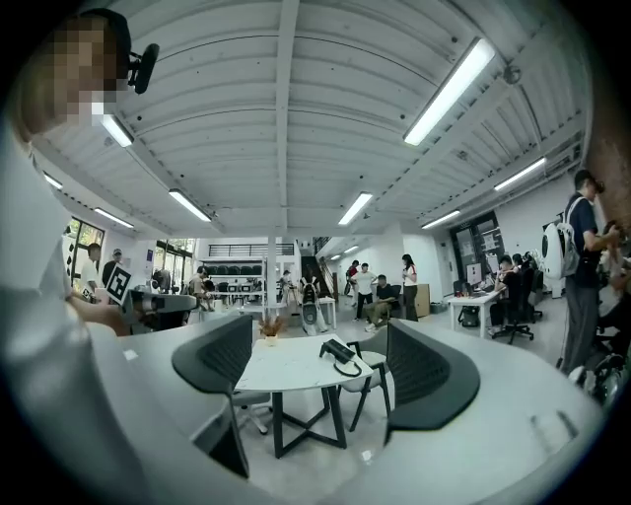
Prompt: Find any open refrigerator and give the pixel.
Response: I'd need a view that shows the open refrigerator, and this one doesn't.

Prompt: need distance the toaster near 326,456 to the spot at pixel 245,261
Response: No toaster in view, so I can't say.

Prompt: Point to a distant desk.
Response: 287,373

